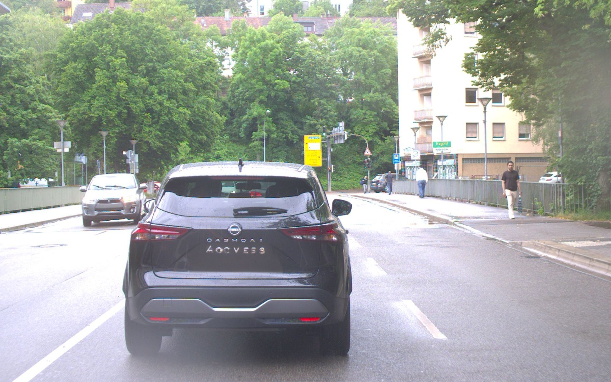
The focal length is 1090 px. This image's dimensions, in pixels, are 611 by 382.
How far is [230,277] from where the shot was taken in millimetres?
7966

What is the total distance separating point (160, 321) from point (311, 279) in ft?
3.73

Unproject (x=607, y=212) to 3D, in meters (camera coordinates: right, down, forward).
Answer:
(8.55, 0.70, 30.68)

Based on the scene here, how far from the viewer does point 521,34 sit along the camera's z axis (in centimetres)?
3239

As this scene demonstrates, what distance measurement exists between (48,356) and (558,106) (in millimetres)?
29931

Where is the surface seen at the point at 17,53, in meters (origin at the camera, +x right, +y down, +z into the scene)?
(-20.10, -9.36, 76.55)

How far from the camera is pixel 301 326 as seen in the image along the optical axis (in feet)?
26.1

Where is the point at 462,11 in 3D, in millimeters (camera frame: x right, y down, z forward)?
(4801, -5284, 32977)

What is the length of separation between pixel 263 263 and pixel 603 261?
391 inches

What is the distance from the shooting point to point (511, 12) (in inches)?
1239

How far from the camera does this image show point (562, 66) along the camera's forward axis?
3277 centimetres

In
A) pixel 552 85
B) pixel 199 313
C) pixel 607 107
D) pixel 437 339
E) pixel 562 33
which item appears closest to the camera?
pixel 199 313

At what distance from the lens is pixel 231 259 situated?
26.1ft

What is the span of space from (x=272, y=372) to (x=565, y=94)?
24645 millimetres

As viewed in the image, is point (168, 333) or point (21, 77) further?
point (21, 77)

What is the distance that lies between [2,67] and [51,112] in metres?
4.51

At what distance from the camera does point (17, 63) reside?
2986 inches

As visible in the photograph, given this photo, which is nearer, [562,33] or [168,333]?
[168,333]

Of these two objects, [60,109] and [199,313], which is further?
[60,109]

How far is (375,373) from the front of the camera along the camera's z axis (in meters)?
8.40

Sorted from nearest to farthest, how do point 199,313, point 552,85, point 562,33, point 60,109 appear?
1. point 199,313
2. point 562,33
3. point 552,85
4. point 60,109

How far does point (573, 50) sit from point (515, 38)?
184 centimetres

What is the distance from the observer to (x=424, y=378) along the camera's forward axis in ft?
27.1
